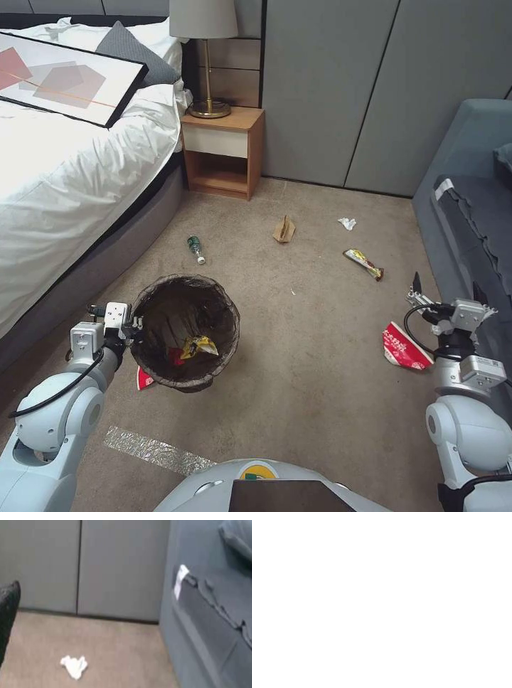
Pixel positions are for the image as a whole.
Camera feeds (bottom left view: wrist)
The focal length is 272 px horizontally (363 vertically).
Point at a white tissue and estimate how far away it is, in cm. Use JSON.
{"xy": [75, 665], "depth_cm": 100.2}
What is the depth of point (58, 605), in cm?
141.9
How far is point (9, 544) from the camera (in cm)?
133.1
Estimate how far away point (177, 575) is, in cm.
101.1
